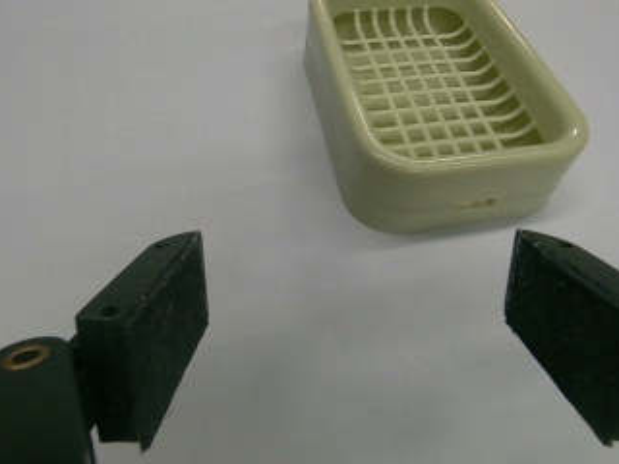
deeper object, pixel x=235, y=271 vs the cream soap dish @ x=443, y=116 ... The cream soap dish @ x=443, y=116
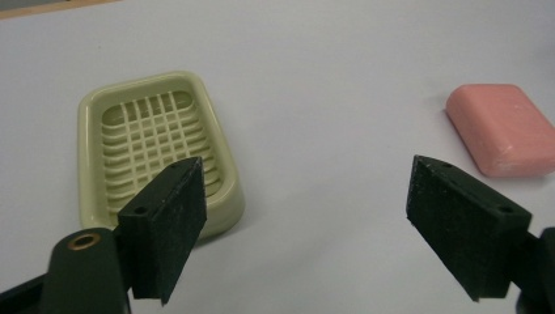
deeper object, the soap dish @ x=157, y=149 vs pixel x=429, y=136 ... Pixel x=429, y=136
